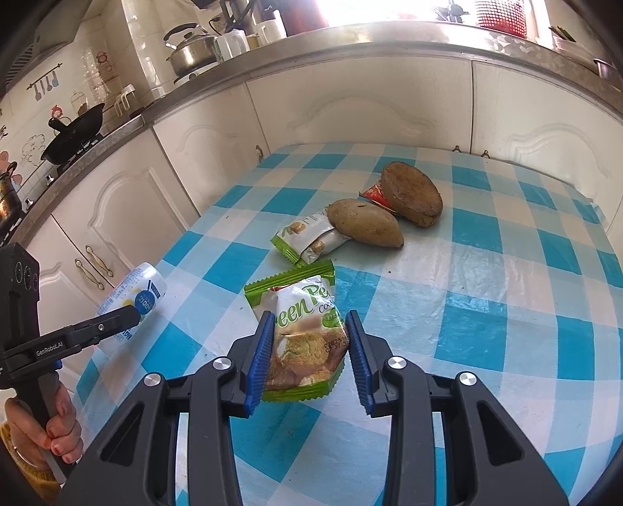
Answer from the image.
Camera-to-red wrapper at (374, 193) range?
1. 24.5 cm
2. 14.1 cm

1. 24.5 cm

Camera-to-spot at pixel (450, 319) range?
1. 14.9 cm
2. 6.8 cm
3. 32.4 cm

1. 14.9 cm

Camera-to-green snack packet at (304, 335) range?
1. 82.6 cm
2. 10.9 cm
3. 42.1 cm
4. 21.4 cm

2. 10.9 cm

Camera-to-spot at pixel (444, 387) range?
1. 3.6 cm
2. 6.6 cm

2. 6.6 cm

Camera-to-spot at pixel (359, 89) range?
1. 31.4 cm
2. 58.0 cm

1. 31.4 cm

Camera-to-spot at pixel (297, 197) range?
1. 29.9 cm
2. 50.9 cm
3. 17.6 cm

1. 29.9 cm

